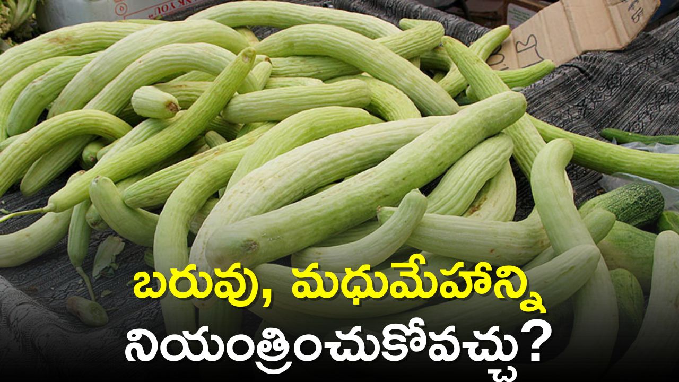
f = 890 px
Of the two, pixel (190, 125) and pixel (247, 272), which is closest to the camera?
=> Pixel (247, 272).
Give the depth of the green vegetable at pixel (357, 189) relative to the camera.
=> 90.2cm.
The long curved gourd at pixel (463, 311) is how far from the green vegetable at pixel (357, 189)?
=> 16.5cm.
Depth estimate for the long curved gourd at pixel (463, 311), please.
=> 83.7cm.
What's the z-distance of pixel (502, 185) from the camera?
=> 100.9cm.
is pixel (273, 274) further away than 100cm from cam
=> No.
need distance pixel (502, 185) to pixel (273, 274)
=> 31.5cm.
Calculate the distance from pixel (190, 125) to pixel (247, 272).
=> 32.5cm.
